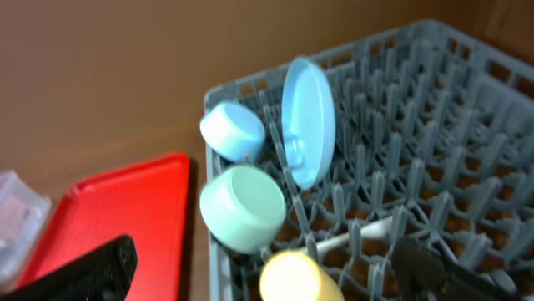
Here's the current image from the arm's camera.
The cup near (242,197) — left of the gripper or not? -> yep
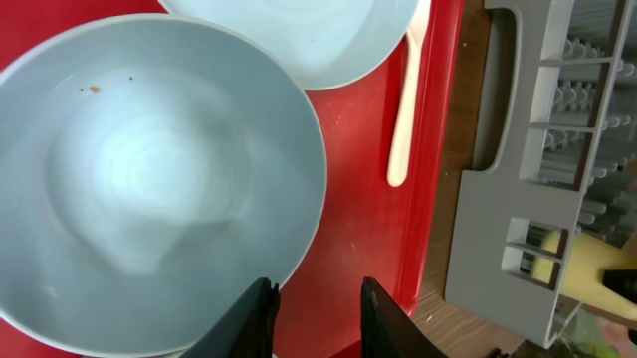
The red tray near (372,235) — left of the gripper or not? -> nope
